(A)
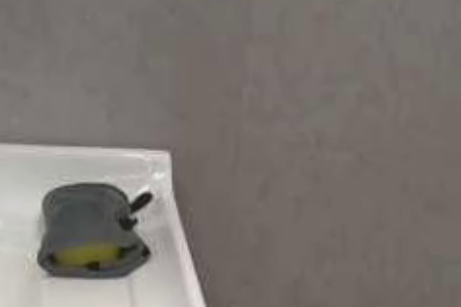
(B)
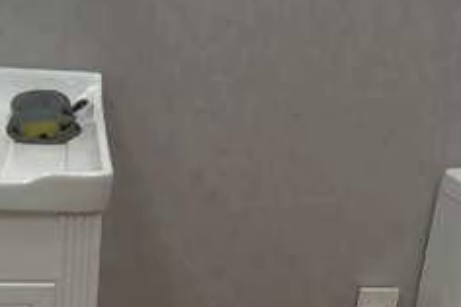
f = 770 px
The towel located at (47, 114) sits 113.6cm from the camera.
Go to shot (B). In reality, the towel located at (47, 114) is 10.4cm wide.
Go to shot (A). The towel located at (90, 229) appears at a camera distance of 74.2cm.
